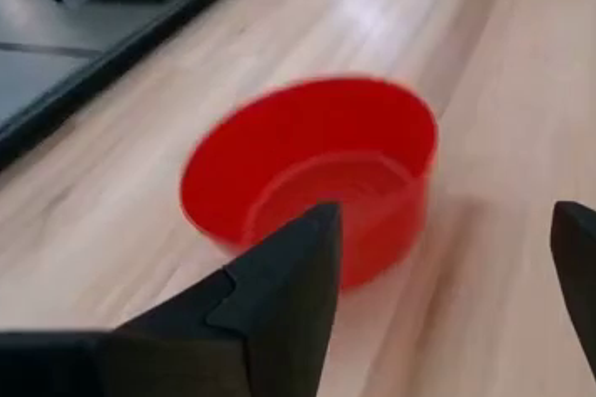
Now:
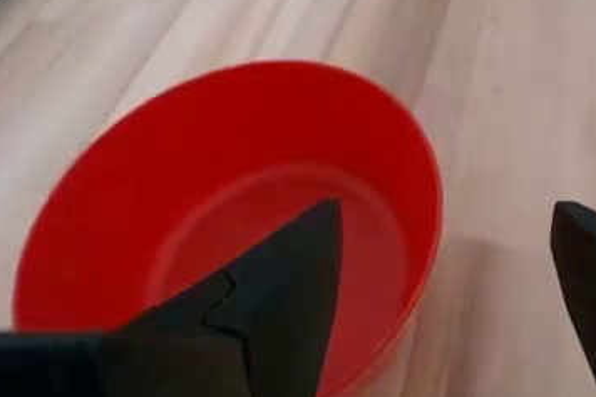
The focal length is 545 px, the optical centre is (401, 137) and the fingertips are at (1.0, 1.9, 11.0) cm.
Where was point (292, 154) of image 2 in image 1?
[347, 143]
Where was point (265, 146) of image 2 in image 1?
[329, 136]
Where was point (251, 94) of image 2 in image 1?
[326, 97]
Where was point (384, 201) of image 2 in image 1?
[408, 172]
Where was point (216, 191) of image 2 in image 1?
[293, 166]
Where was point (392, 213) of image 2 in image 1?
[413, 178]
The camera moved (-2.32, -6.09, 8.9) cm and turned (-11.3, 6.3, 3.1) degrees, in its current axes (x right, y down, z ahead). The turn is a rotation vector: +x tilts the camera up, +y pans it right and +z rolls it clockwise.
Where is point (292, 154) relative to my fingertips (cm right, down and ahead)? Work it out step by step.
Match in image 1: (347, 143)
Lens distortion: small
Corrected for the turn = (347, 143) rotated by (11.3, -6.3, -3.1) degrees = (281, 38)
Disparity in y = 38 - 154 = -116 px
Pixels from centre = 38 - 137 = -99 px
Depth = (focal length * move down - pixels from centre * move ahead) / disparity = (545 * (-6.09) - (-99) * 8.9) / (-116) = (-3319.05 - (-881.1)) / (-116) = -2437.95 / (-116) = 21.0 cm
Right of the camera = (x - centre x) * depth / focal length = (292 - 401) * 21.0 / 545 = -4.2 cm
Down from the camera = (y - centre y) * depth / focal length = (154 - 137) * 21.0 / 545 = 0.7 cm
From the fingertips = (right, down, depth) - fingertips = (-4.2, 0.7, 21.0) - (1.0, 1.9, 11.0) = (-5.2, -1.2, 10.0) cm
Is that point where the fingertips would close? no
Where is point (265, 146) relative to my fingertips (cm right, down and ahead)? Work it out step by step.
Match in image 1: (329, 136)
Lens distortion: small
Corrected for the turn = (329, 136) rotated by (11.3, -6.3, -3.1) degrees = (262, 32)
Disparity in y = 32 - 146 = -114 px
Pixels from centre = 32 - 137 = -105 px
Depth = (focal length * move down - pixels from centre * move ahead) / disparity = (545 * (-6.09) - (-105) * 8.9) / (-114) = (-3319.05 - (-934.5)) / (-114) = -2384.55 / (-114) = 20.9 cm
Right of the camera = (x - centre x) * depth / focal length = (265 - 401) * 20.9 / 545 = -5.2 cm
Down from the camera = (y - centre y) * depth / focal length = (146 - 137) * 20.9 / 545 = 0.3 cm
From the fingertips = (right, down, depth) - fingertips = (-5.2, 0.3, 20.9) - (1.0, 1.9, 11.0) = (-6.2, -1.6, 9.9) cm
Is that point where the fingertips would close? no
